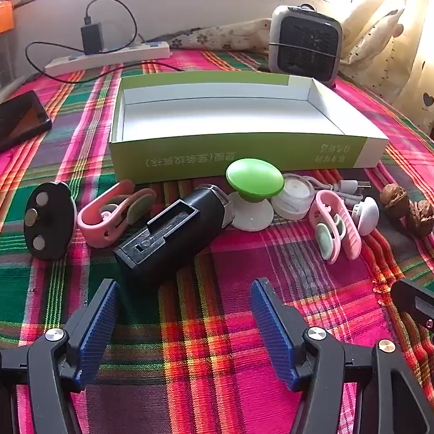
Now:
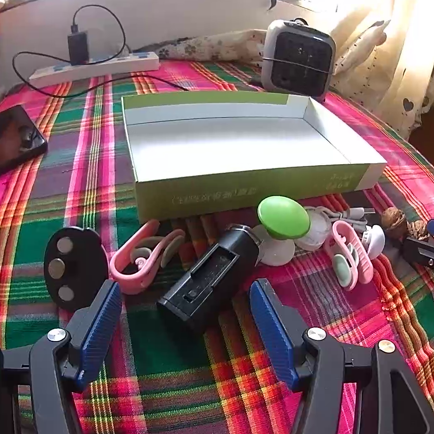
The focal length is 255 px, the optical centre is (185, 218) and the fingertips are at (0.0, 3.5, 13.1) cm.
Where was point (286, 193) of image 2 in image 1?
[265, 158]
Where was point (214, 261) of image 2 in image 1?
[174, 216]
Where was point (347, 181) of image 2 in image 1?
[343, 155]
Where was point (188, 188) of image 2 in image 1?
[164, 151]
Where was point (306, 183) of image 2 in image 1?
[293, 152]
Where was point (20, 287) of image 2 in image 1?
[6, 240]
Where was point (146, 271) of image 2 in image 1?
[109, 223]
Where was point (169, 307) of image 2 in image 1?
[120, 255]
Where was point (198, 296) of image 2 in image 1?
[150, 246]
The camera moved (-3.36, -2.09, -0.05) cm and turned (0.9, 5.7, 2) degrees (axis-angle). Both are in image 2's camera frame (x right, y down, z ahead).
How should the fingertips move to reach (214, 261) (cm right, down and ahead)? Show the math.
Match in image 1: (174, 216)
Lens distortion: small
With the camera's turn undone = (174, 216) rotated by (-0.9, -5.7, -2) degrees = (148, 221)
Shift in x = 148 - 214 = -66 px
Pixels from centre = 148 - 185 = -37 px
Depth = (focal length * move right - pixels from centre * move ahead) / shift = (255 * (-3.36) - (-37) * (-0.05)) / (-66) = (-856.8 - 1.85) / (-66) = -858.65 / (-66) = 13.0 cm
Right of the camera = (x - centre x) * depth / focal length = (214 - 185) * 13.0 / 255 = 1.5 cm
Down from the camera = (y - centre y) * depth / focal length = (261 - 218) * 13.0 / 255 = 2.2 cm
From the fingertips = (right, down, depth) - fingertips = (1.5, 2.2, 13.0) - (0.0, 3.5, 13.1) = (1.5, -1.3, -0.1) cm
Between the fingers? maybe
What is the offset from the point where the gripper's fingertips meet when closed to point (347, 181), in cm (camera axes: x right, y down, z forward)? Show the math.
Match in image 1: (343, 155)
Lens distortion: too large to triangulate
Depth by eye ~ 19.2 cm
Right of the camera ~ 14.5 cm
Down from the camera ~ -3.3 cm
From the fingertips = (right, down, depth) - fingertips = (14.5, -3.3, 19.2) - (0.0, 3.5, 13.1) = (14.5, -6.8, 6.1) cm
Between the fingers? no
